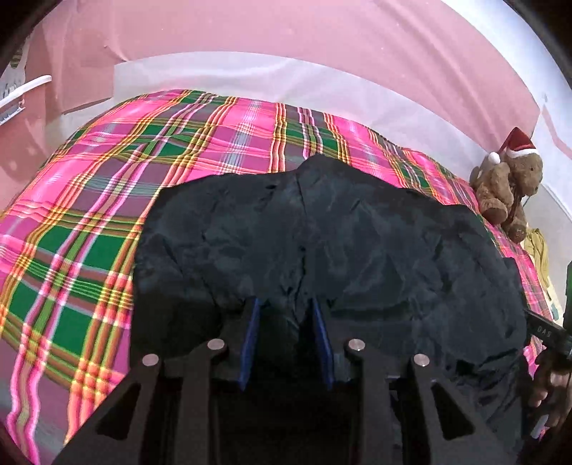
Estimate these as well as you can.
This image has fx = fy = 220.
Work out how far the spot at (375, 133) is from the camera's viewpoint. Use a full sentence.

The camera sees the spot at (375, 133) at a depth of 0.569 m.

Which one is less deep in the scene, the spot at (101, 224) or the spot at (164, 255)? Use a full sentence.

Between the spot at (101, 224) and the spot at (164, 255), the one closer to the camera is the spot at (164, 255).

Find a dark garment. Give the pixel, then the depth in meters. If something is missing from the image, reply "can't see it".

(321, 235), 0.140 m

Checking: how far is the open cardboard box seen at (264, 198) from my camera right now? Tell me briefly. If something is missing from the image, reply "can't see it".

can't see it

